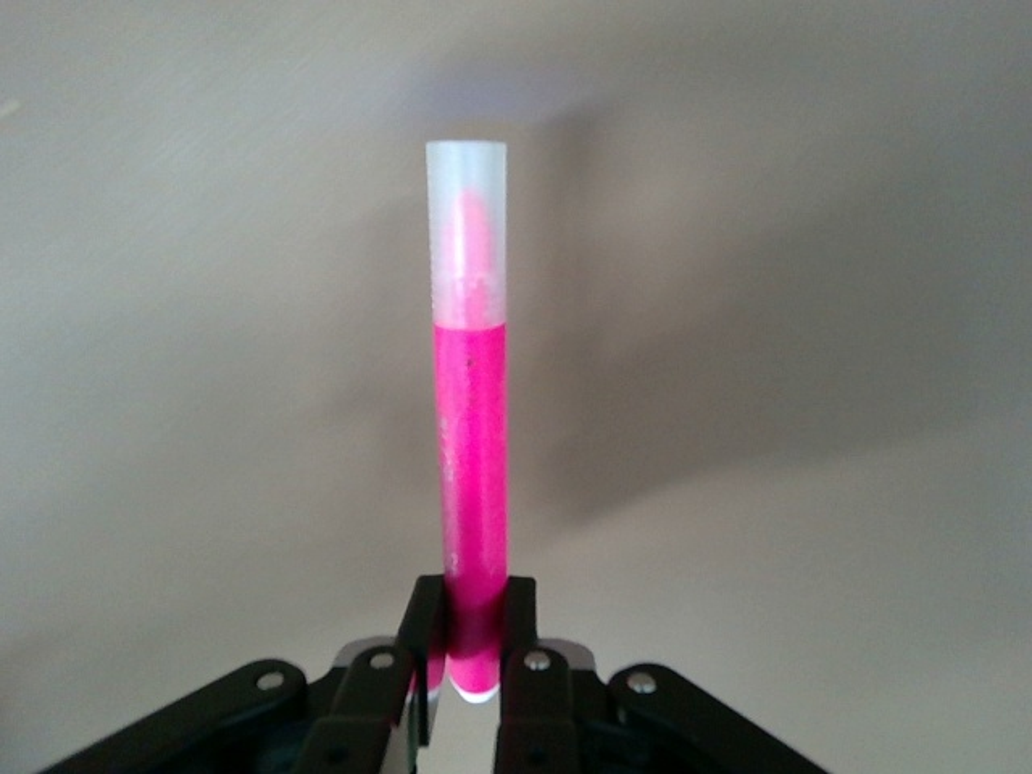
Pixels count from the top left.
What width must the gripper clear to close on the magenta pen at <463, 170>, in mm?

approximately 15 millimetres

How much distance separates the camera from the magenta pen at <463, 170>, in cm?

approximately 11.8 centimetres

